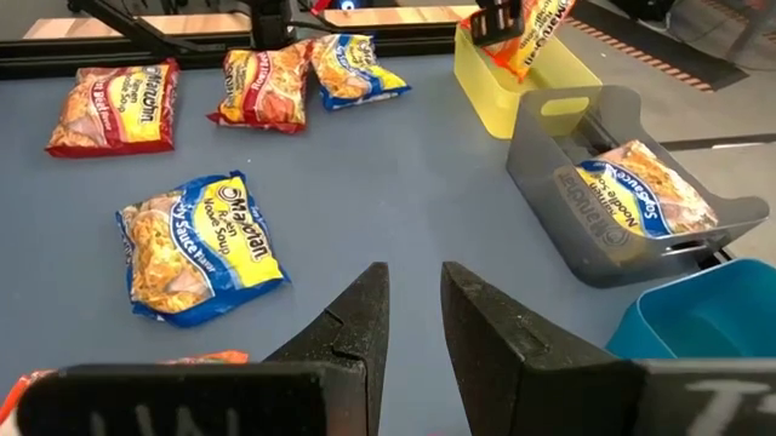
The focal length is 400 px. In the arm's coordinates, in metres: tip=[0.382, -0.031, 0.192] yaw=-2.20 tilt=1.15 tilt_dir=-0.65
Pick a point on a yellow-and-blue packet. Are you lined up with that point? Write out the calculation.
Yellow-and-blue packet: pixel (637, 188)
Going straight down, the gripper lands: below the picture
Offset right in the picture ≈ 0.221 m
Offset up in the picture ≈ 0.204 m
Picture right, in the arm's axes = (cos(yaw), sin(yaw)) = (cos(-2.20), sin(-2.20)) = (-0.589, -0.808)
Picture up, in the arm's axes = (-sin(yaw), cos(yaw)) = (0.808, -0.589)
Move = offset right × picture right + offset up × picture up = 0.221 × (-0.589, -0.808) + 0.204 × (0.808, -0.589) = (0.035, -0.299) m
Goal = tip + move = (0.382, -0.031) + (0.035, -0.299) = (0.417, -0.330) m
Distance to move = √(0.035² + (-0.299)²) = 0.301 m
Lined up (within 0.02 m)? 0.301 ≥ 0.02, so no
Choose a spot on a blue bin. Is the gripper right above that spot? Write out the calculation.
Blue bin: pixel (711, 327)
Going straight down, the gripper lands: below the picture
Offset right in the picture ≈ 0.262 m
Offset up in the picture ≈ 0.097 m
Picture right, in the arm's axes = (cos(yaw), sin(yaw)) = (cos(-2.20), sin(-2.20)) = (-0.589, -0.808)
Picture up, in the arm's axes = (-sin(yaw), cos(yaw)) = (0.808, -0.589)
Move = offset right × picture right + offset up × picture up = 0.262 × (-0.589, -0.808) + 0.097 × (0.808, -0.589) = (-0.076, -0.269) m
Goal = tip + move = (0.382, -0.031) + (-0.076, -0.269) = (0.306, -0.300) m
Distance to move = √((-0.076)² + (-0.269)²) = 0.280 m
Lined up (within 0.02 m)? 0.280 ≥ 0.02, so no
